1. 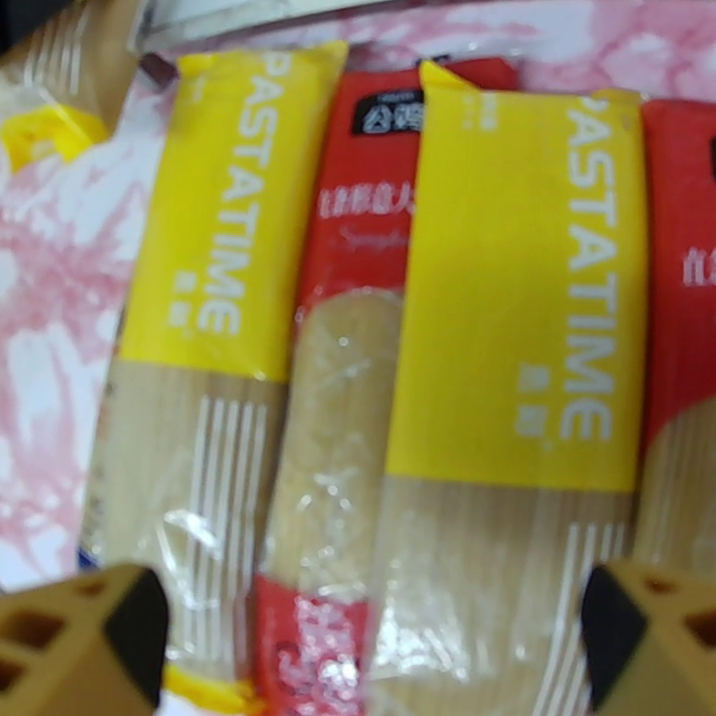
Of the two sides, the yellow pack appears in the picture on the right.
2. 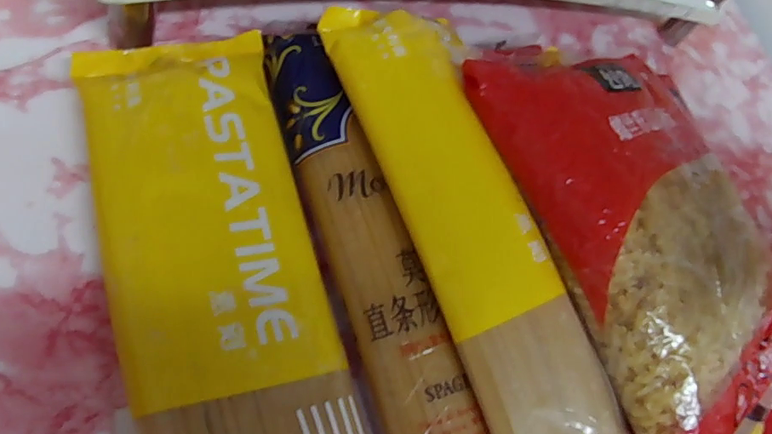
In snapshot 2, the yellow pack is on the left.
